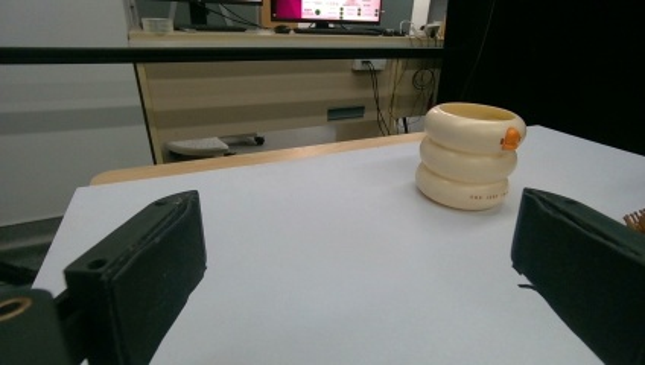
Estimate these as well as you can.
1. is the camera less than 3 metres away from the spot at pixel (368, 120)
yes
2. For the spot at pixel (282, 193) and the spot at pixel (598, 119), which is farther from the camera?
spot at pixel (598, 119)
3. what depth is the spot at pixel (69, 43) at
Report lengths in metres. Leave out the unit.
1.09
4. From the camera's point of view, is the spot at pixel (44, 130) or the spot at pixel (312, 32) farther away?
spot at pixel (312, 32)
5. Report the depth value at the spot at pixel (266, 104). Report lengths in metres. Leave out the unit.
1.49
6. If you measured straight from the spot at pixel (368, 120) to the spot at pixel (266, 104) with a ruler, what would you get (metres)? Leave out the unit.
0.56
